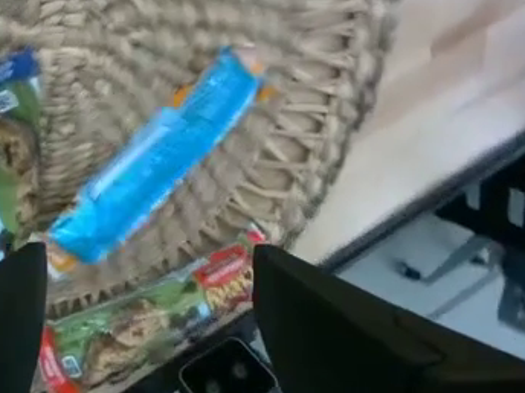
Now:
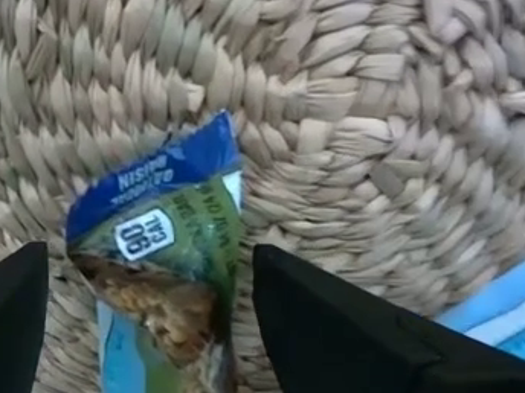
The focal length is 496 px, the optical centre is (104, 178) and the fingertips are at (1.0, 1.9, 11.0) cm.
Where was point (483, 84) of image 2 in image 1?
[119, 29]
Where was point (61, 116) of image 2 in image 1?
out of view
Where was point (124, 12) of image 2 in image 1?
out of view
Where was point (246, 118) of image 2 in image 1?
[11, 48]
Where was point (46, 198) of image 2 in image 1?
out of view
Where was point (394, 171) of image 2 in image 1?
[89, 75]
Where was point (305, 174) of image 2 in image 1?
[45, 79]
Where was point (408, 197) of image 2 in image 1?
[97, 89]
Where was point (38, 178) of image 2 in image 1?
out of view
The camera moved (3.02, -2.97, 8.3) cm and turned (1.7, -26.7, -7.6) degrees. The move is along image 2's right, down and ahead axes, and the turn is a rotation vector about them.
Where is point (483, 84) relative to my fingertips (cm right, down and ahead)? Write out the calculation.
Same point in image 1: (119, 29)
Lens distortion: small
Corrected for the turn = (119, 29) rotated by (-1.7, 26.7, 7.6) degrees = (394, 45)
Parallax in x = 394 − 483 = -89 px
Pixels from centre = 394 − 104 = 290 px
Depth = (focal length × move right − pixels from centre × move ahead) ÷ parallax = (496 × 3.02 − 290 × 8.3) ÷ (-89) = (1497.92 − 2407) ÷ (-89) = -909.08 ÷ (-89) = 10.2 cm
Right of the camera = (x − centre x) × depth ÷ focal length = (483 − 104) × 10.2 ÷ 496 = 7.8 cm
Down from the camera = (y − centre y) × depth ÷ focal length = (84 − 178) × 10.2 ÷ 496 = -1.9 cm
From the fingertips = (right, down, depth) − fingertips = (7.8, -1.9, 10.2) − (1.0, 1.9, 11.0) = (6.8, -3.8, -0.8) cm
Between the fingers? no
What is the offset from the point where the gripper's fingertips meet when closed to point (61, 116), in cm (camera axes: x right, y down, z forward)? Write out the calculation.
Same point in image 1: out of view, so can't triangulate
Estimated depth ≈ 10.5 cm
Right of the camera = (x − centre x) × depth ÷ focal length = (61 − 104) × 10.5 ÷ 496 = -0.9 cm
Down from the camera = (y − centre y) × depth ÷ focal length = (116 − 178) × 10.5 ÷ 496 = -1.3 cm
From the fingertips = (right, down, depth) − fingertips = (-0.9, -1.3, 10.5) − (1.0, 1.9, 11.0) = (-1.9, -3.2, -0.5) cm
Between the fingers? no
